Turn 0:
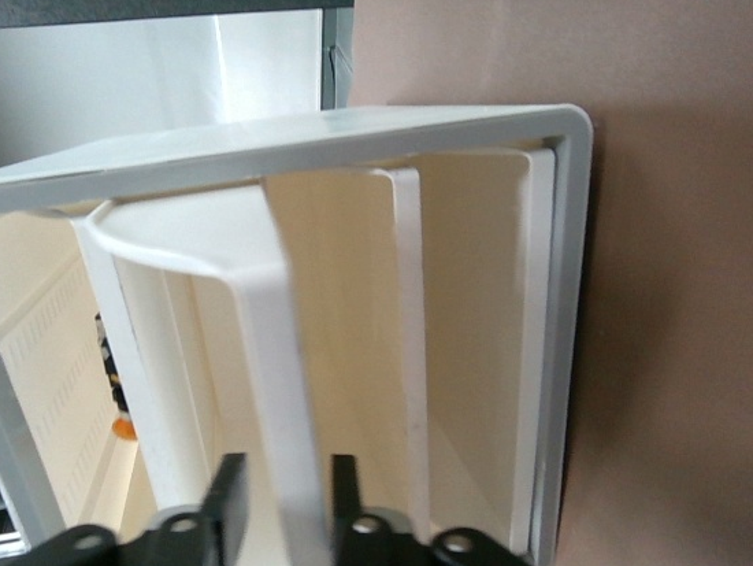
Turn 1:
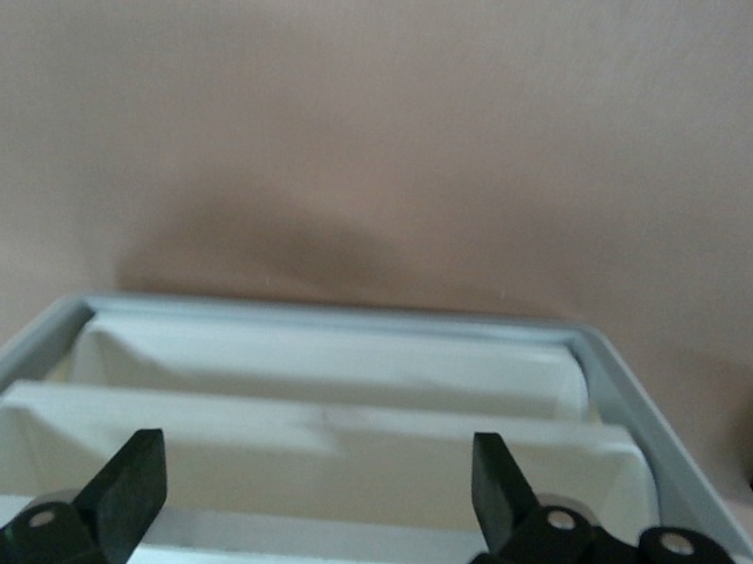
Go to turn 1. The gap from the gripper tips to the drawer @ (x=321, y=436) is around 37 mm.
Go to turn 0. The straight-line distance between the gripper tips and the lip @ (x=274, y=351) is 58 mm.
